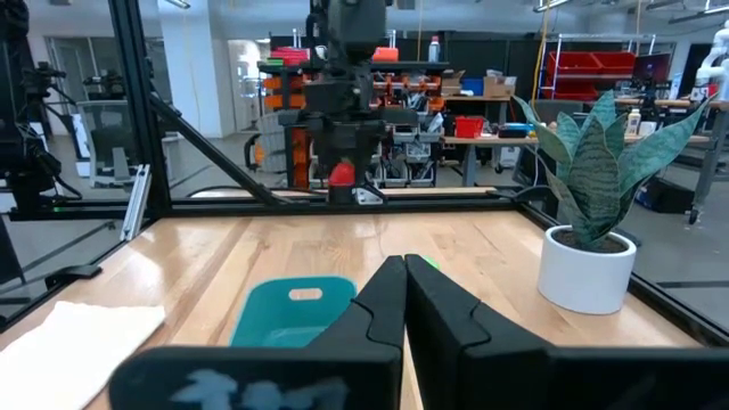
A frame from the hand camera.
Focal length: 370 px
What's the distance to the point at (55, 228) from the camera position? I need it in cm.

277.7

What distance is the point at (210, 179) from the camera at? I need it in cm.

359.0

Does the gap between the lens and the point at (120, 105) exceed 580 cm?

No

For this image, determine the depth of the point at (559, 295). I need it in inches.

16.9

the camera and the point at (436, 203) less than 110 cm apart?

Yes

